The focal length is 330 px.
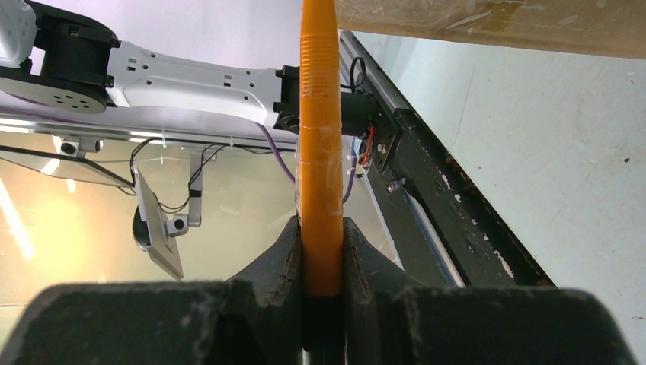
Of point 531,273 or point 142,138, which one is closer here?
point 531,273

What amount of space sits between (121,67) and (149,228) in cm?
36.3

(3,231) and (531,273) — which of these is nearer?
(531,273)

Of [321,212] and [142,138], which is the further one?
[142,138]

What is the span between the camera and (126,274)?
1.40 m

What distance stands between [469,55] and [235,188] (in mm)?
1172

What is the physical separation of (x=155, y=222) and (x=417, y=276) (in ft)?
1.91

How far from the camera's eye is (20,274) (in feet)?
4.29

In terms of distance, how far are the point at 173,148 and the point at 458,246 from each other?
735 millimetres

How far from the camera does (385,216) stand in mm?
427

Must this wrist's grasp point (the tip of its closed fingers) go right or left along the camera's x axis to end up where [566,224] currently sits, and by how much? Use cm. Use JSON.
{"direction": "right", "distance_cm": 14.5}

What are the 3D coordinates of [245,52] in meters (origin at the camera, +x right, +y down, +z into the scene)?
(-0.174, -0.283, 0.708)

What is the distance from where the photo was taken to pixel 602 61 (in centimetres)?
18.1

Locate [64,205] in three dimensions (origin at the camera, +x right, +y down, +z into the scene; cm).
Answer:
(-97.6, 8.5, 121.0)

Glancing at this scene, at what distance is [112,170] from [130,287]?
94.0 cm

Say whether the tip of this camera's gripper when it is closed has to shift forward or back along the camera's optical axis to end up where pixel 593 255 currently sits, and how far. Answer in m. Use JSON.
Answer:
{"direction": "forward", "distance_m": 0.030}

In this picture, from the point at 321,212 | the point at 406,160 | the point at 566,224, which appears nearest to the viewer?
the point at 321,212

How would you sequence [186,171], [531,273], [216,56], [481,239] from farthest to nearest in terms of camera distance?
[186,171]
[216,56]
[481,239]
[531,273]

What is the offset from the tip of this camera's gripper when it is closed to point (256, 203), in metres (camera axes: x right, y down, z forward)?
(-0.293, 0.069, 1.240)

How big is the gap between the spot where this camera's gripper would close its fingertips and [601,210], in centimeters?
15.4

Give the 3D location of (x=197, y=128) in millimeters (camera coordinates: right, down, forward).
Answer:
(-310, -131, 790)

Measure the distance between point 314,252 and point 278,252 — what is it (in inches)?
0.43

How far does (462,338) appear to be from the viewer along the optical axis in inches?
1.23

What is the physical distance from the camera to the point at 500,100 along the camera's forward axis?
254mm

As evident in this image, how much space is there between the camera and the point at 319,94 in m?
0.10

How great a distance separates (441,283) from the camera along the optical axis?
0.30 m

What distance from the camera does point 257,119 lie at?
437 mm
